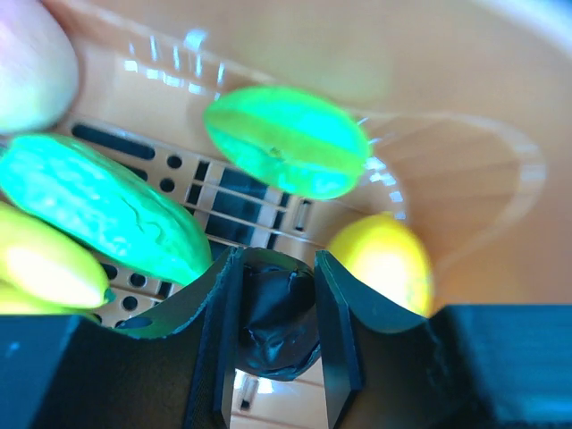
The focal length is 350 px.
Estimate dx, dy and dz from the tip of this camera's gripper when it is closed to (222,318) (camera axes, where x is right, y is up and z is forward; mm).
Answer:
(-14, -10, -52)

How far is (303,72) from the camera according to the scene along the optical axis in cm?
18.5

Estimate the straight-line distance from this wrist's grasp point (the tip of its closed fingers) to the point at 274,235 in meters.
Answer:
0.092

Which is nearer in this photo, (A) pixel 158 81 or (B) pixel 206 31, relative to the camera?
(B) pixel 206 31

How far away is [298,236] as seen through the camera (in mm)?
244

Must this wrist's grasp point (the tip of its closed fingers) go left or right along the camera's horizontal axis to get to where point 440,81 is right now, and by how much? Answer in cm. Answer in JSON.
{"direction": "right", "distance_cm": 7.1}

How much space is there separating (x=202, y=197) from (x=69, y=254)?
8.5 cm

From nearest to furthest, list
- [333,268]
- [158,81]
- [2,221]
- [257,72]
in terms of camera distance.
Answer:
[333,268] < [2,221] < [257,72] < [158,81]

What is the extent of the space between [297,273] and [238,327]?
29 mm

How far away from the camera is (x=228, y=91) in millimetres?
225

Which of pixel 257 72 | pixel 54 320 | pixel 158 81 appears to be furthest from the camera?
pixel 158 81

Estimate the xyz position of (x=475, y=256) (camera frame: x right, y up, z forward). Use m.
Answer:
(0.104, -0.022, 0.192)

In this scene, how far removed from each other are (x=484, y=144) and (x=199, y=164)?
0.165 m

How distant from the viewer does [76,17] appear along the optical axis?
0.193 meters

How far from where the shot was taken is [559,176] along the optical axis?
0.474 feet

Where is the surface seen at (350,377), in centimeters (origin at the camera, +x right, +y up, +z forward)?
(1.3, -3.4, 7.3)

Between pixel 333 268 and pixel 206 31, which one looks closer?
pixel 333 268

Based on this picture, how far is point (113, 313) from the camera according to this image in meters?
0.220

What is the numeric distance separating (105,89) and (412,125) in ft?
0.610

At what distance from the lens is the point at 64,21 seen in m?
0.196

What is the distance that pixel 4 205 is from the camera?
17.0cm

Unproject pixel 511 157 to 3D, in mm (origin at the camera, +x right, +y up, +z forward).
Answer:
(103, 27, 159)

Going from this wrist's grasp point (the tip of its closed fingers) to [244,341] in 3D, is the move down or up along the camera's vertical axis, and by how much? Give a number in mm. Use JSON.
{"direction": "down", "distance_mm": 27}

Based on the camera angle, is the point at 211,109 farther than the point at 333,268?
Yes

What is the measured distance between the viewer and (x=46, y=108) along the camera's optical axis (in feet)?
0.579

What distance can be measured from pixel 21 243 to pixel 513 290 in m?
0.235

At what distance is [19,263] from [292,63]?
0.541 feet
